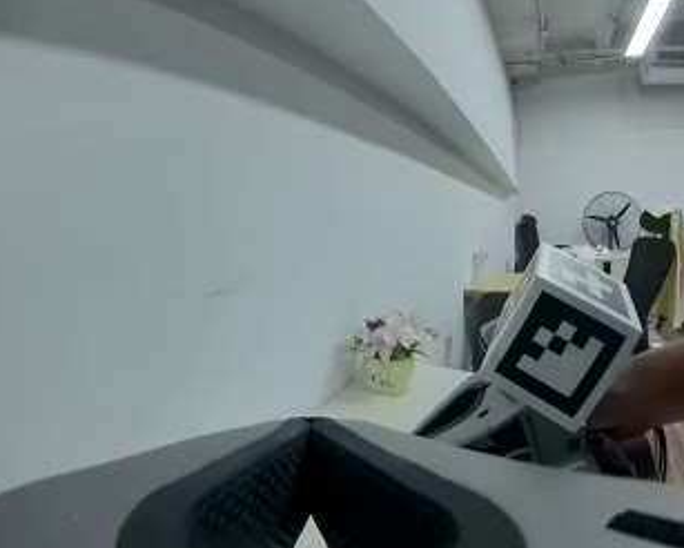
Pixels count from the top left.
I'm trying to tell which is farther from the camera, the spot at x=16, y=150 or the spot at x=130, y=7.
Answer: spot at x=130, y=7
how far is the spot at x=482, y=50 from the spot at x=431, y=16 in real life
Give it in cm. Leave out the unit.
Answer: 125.4
Estimate the true distance between the spot at x=16, y=150 and the spot at x=130, y=7. Give it in cm. Leave out the unit.
Answer: 22.2
How much distance separates the camera from the spot at x=616, y=326? Give it in cm. Leave out the unit.
Answer: 14.6
Okay, how far behind the spot at x=431, y=16 does the spot at x=482, y=50 sit? Give it in cm. Leave out the unit.
Answer: 92.4
